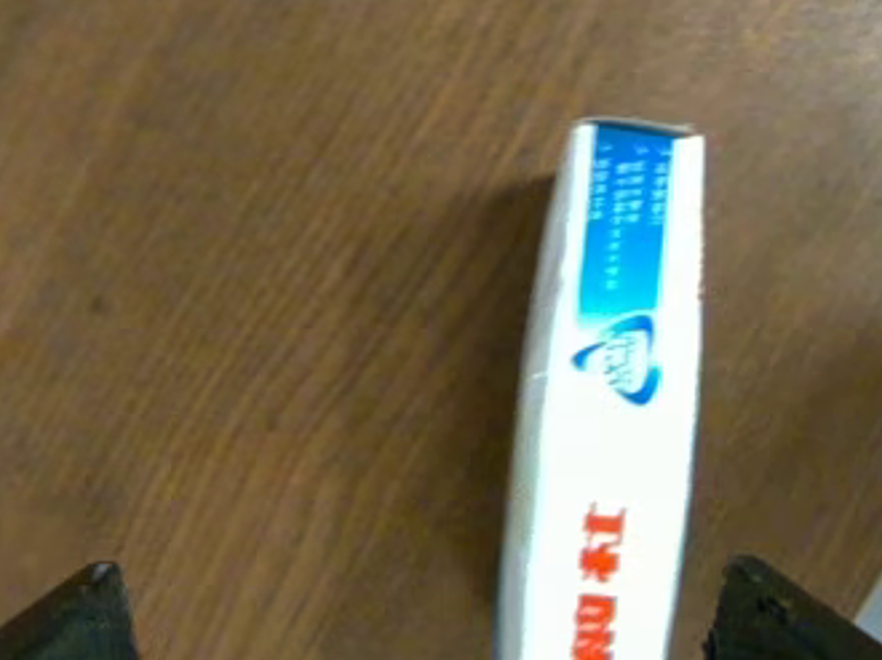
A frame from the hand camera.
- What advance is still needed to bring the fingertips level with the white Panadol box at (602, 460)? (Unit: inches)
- approx. 2.3in
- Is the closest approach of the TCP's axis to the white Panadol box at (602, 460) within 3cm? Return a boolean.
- false
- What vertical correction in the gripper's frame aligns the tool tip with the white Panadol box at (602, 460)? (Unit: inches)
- 1.0in down
